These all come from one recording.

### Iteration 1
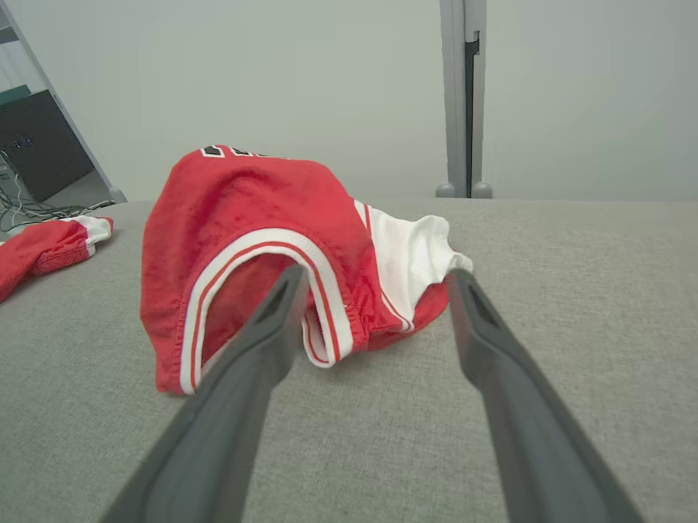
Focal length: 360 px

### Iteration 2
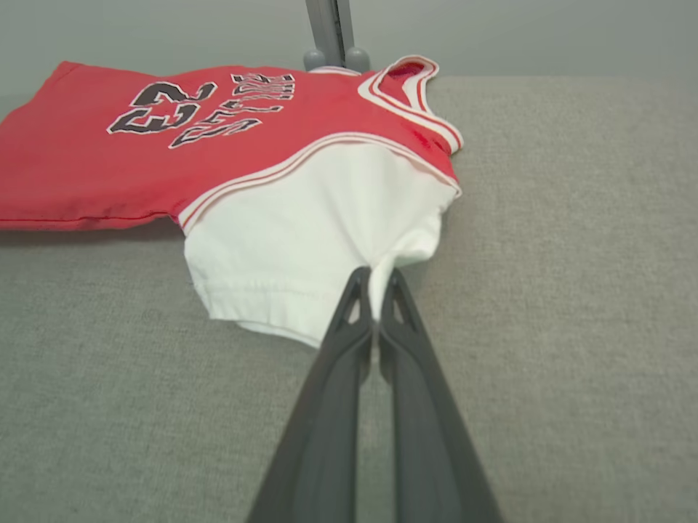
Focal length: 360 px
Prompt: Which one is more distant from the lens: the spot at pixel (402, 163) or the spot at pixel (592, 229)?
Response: spot at pixel (592, 229)

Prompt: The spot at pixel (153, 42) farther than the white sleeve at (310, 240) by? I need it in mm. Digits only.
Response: 467

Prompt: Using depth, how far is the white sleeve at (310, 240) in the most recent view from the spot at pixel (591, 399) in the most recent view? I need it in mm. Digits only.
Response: 149

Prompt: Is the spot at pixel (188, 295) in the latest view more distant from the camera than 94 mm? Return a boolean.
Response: True

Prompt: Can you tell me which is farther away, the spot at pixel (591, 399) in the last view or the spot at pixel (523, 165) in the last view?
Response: spot at pixel (523, 165) in the last view

